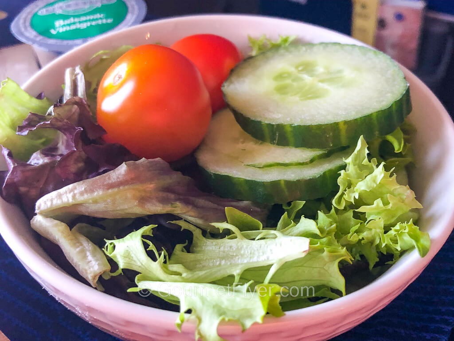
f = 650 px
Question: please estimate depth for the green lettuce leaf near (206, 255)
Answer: 13.8 centimeters

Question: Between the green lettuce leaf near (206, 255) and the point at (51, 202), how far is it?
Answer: 3.6 centimeters

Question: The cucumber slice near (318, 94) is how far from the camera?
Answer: 16.4 centimeters

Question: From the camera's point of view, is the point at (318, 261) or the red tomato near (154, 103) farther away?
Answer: the red tomato near (154, 103)

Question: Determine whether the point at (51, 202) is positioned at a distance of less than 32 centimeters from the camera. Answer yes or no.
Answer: yes

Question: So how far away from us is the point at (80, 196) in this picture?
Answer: 14.3 centimeters

